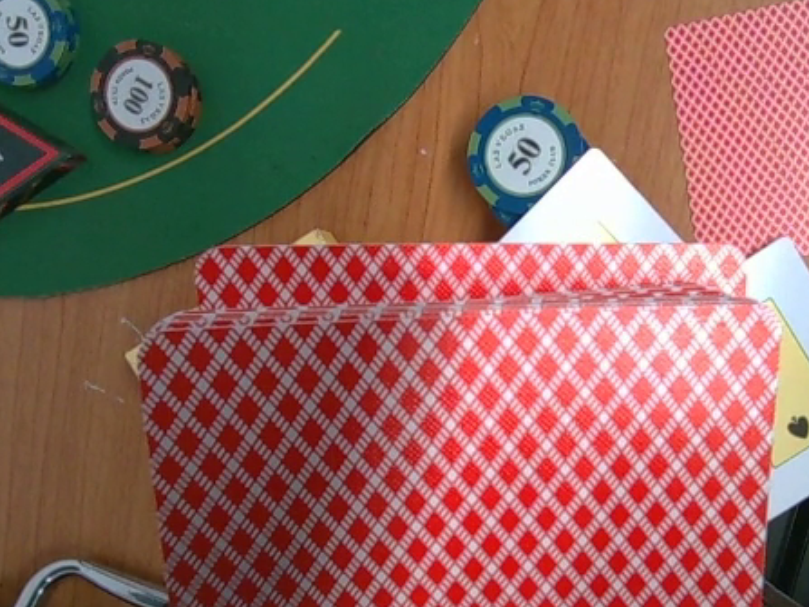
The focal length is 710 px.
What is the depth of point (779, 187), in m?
0.251
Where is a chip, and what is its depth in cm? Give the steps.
Location: (527, 142)
Edge pixels: (478, 190), (560, 108)
Apparent size = sqrt((560 - 478)^2 + (190 - 108)^2) = 116 px
Real size ≈ 3.9 cm
Depth = focal length * real size / apparent size = 710 * 3.9 / 116 = 23.9 cm
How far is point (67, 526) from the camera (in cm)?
30.3
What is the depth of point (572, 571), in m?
0.074
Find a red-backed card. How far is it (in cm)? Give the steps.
Location: (768, 96)
Edge pixels: (757, 10), (789, 236)
Apparent size = sqrt((789 - 757)^2 + (236 - 10)^2) = 228 px
Real size ≈ 8.0 cm
Depth = focal length * real size / apparent size = 710 * 8.0 / 228 = 24.9 cm
